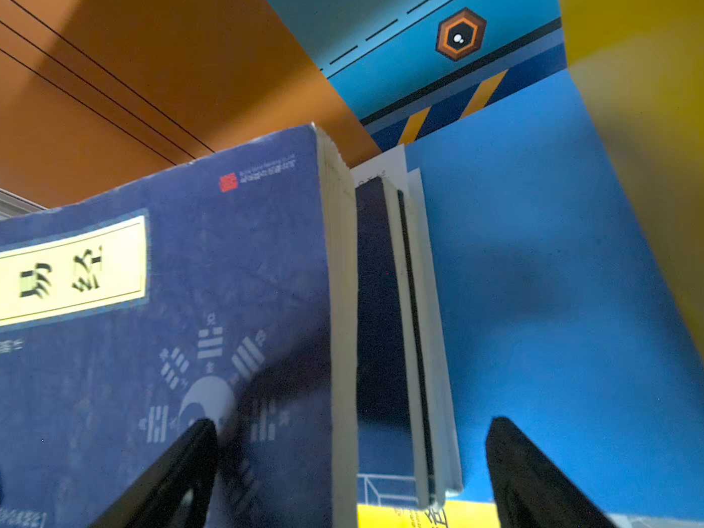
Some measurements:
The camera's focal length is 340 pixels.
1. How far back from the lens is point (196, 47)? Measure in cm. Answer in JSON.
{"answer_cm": 33.5}
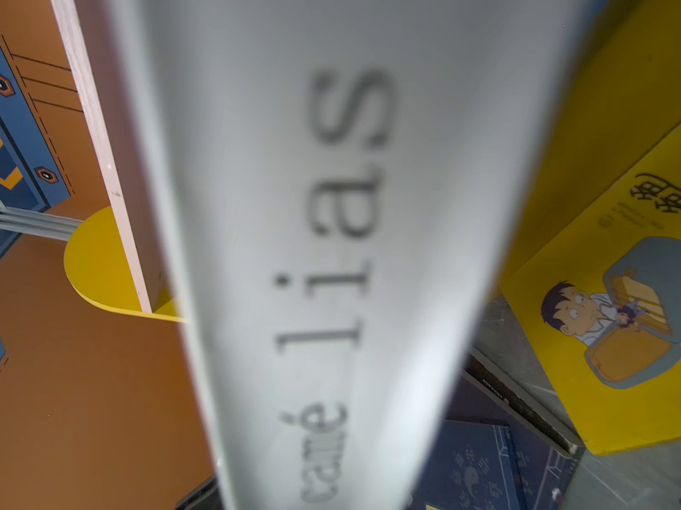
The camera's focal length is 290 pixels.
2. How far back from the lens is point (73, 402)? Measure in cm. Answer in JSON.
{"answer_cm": 53.2}
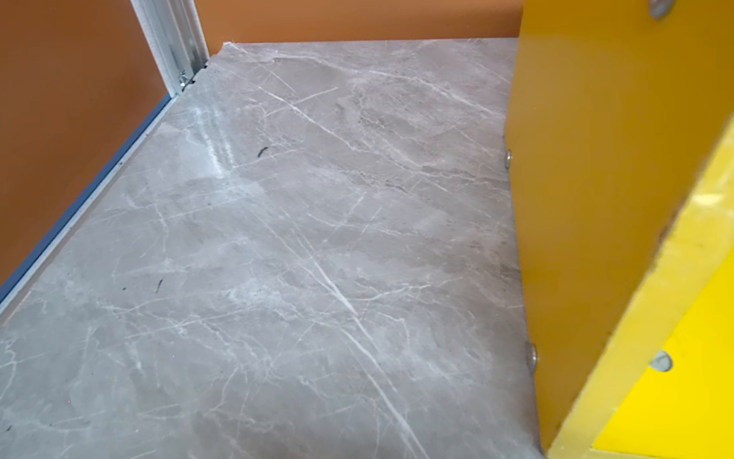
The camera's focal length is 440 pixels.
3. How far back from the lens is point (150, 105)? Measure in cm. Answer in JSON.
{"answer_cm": 42.8}
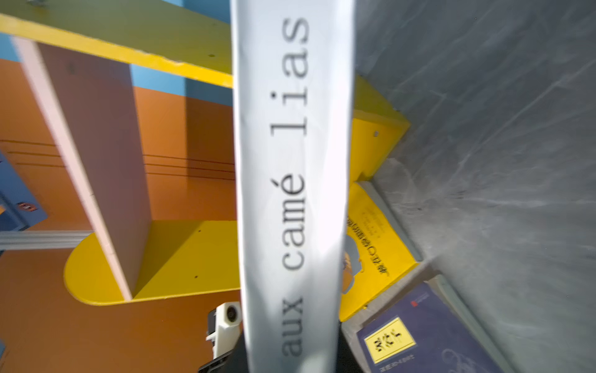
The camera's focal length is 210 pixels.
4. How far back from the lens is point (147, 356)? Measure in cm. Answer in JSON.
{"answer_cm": 66.3}
